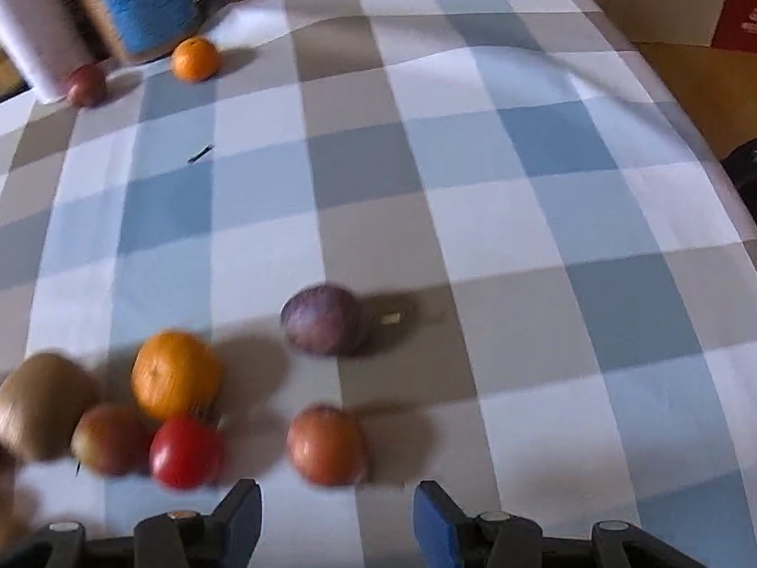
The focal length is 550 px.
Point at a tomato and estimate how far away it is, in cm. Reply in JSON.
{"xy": [185, 448], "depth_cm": 23.3}
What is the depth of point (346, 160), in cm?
32.6
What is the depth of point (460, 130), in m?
0.33
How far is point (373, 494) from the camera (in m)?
0.24
